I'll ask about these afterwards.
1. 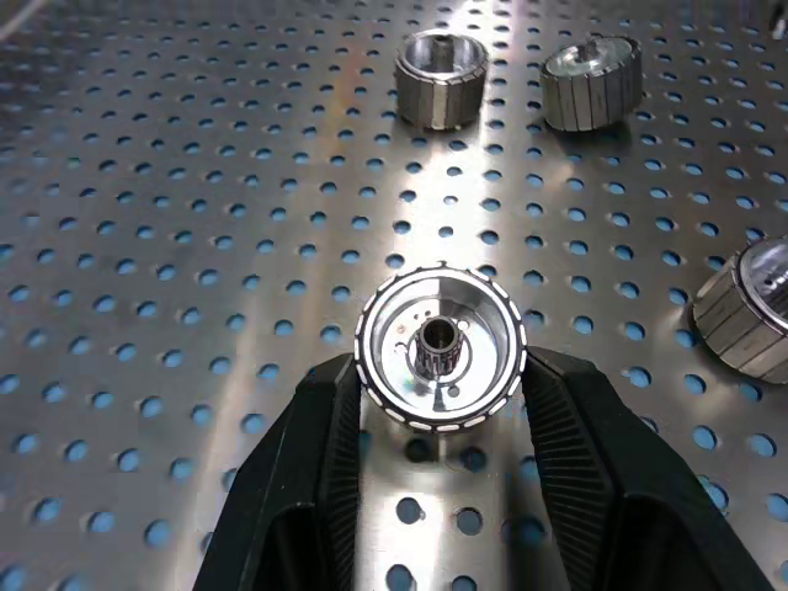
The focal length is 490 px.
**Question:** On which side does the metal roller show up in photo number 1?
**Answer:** Right.

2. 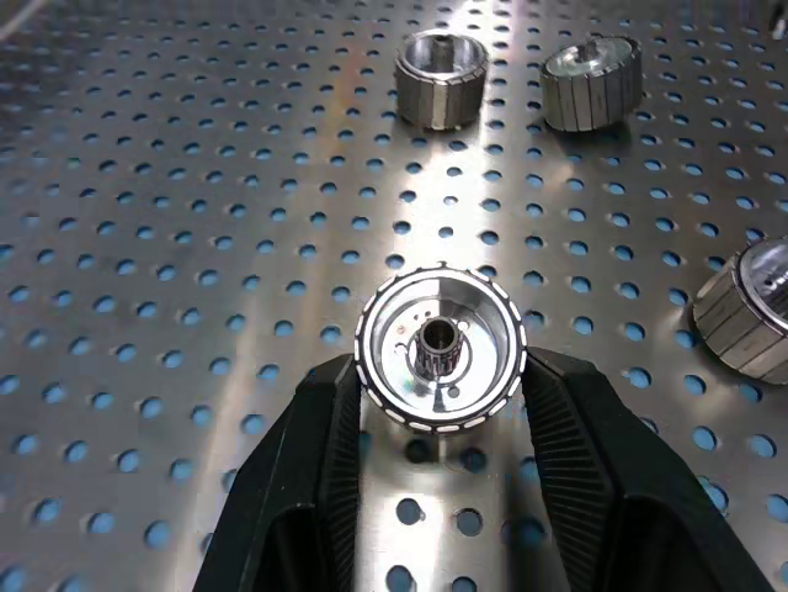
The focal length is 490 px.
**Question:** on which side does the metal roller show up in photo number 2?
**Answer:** Right.

